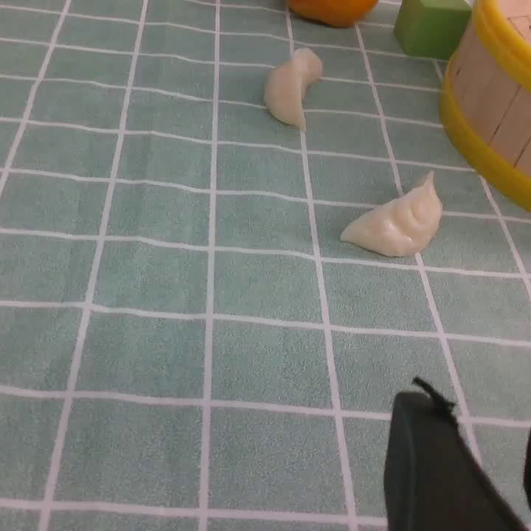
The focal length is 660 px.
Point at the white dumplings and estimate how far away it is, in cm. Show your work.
Pixel: (292, 85)
Endpoints: (267, 77), (307, 89)
Span in pixels = √((307 - 267)² + (89 - 77)²) = 42 px
Physical span ≈ 2.3 cm
Distance = focal length × physical span / span in pixels = 660 × 2.3 / 42 = 36.1 cm
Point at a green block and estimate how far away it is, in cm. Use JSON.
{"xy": [430, 26], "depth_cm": 42.4}
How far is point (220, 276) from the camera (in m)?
0.278
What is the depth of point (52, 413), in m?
0.224
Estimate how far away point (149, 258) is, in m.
0.280
